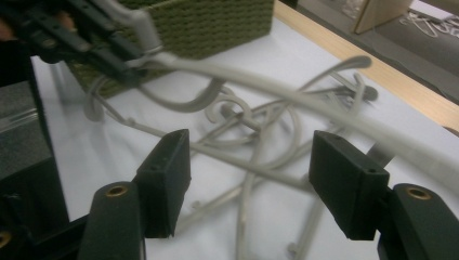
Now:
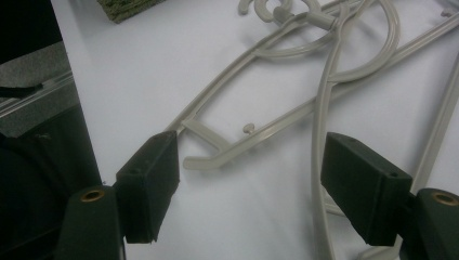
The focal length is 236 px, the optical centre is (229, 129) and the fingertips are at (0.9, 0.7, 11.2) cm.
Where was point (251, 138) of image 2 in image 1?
[200, 210]
